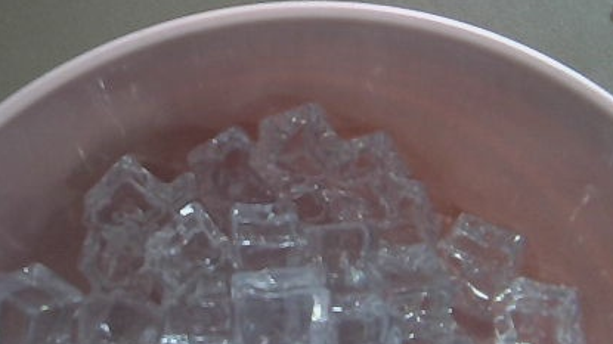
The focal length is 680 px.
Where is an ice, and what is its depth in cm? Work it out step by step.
Position in the image: (282, 306)
Edges: (234, 329), (330, 329)
Size in the image = 330 - 234 = 96 px
Real size ~ 2.5 cm
Depth = focal length * real size / size in the image = 680 * 2.5 / 96 = 17.7 cm
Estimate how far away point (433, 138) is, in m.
0.178
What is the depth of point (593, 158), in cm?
14.7
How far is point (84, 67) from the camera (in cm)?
13.0
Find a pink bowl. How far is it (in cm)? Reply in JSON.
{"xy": [514, 140], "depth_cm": 15.9}
